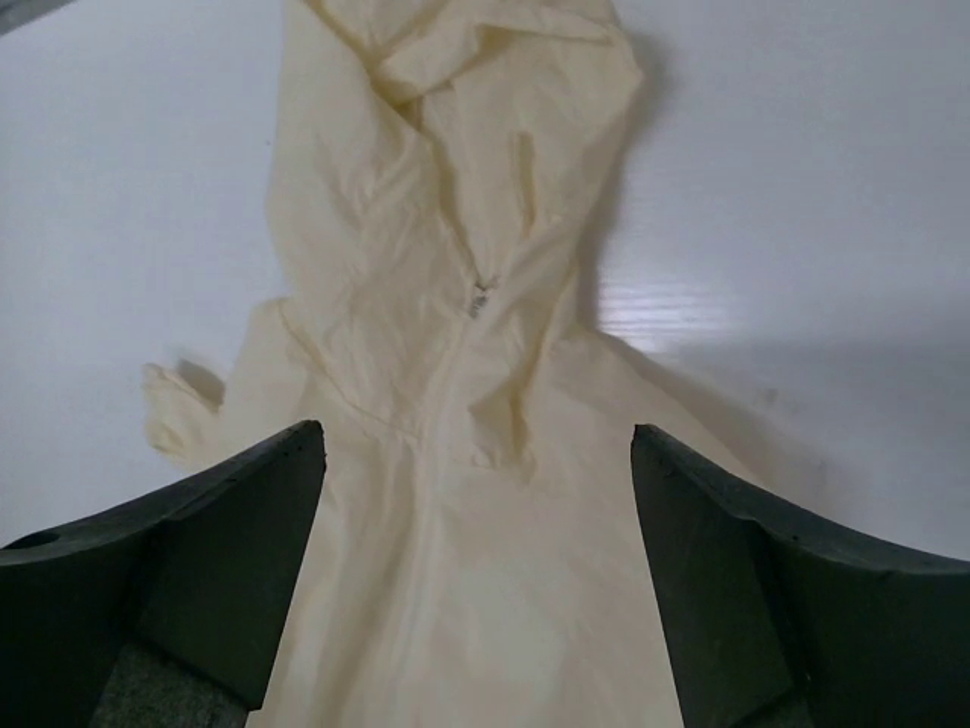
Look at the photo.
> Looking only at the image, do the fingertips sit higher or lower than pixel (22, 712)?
higher
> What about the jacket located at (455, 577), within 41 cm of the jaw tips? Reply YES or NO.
YES
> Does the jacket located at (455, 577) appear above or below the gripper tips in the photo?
below
